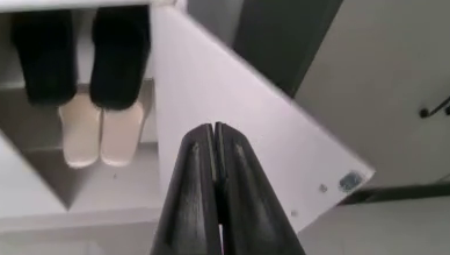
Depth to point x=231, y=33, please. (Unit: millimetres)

approximately 914 millimetres

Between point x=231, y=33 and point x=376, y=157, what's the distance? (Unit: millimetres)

approximately 435 millimetres

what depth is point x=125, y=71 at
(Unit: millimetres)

approximately 591 millimetres

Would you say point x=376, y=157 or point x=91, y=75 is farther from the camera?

point x=376, y=157

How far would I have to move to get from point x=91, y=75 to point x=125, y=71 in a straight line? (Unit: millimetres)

approximately 56 millimetres

